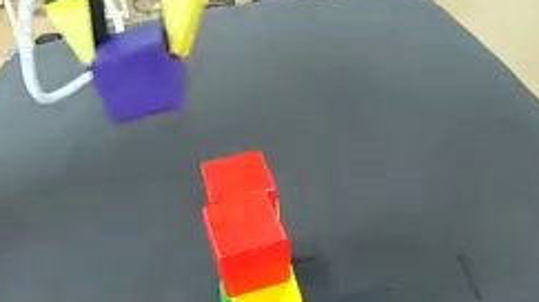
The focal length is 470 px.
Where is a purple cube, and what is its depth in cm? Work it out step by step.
Location: (140, 76)
Edges: (93, 84), (180, 62)
Size in the image = √((180 − 93)² + (84 − 62)²) = 90 px
Physical size ≈ 3.6 cm
Depth = focal length × physical size ÷ size in the image = 470 × 3.6 ÷ 90 = 18.8 cm
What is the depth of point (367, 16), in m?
0.614
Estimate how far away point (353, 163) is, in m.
0.395
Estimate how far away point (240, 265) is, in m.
0.190
